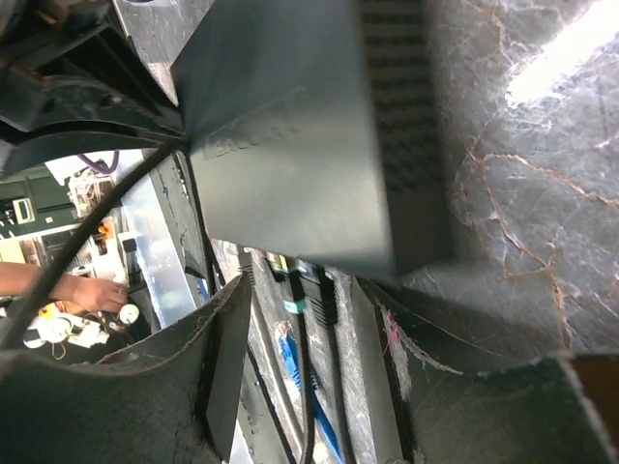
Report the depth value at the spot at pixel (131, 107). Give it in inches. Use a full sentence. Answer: The estimated depth of the spot at pixel (131, 107) from the camera is 7.2 in.
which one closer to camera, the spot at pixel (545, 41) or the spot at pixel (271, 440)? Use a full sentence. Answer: Checking the spot at pixel (545, 41) against the spot at pixel (271, 440), the one with less depth is the spot at pixel (545, 41).
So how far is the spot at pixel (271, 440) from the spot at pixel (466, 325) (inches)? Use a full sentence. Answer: Going straight from the spot at pixel (271, 440) to the spot at pixel (466, 325) covers 10.4 in.
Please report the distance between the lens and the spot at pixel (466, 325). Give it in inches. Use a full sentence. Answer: The z-distance from the camera to the spot at pixel (466, 325) is 4.4 in.
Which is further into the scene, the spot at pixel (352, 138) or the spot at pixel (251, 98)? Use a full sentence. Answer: For the spot at pixel (352, 138) versus the spot at pixel (251, 98), the deeper object is the spot at pixel (251, 98).
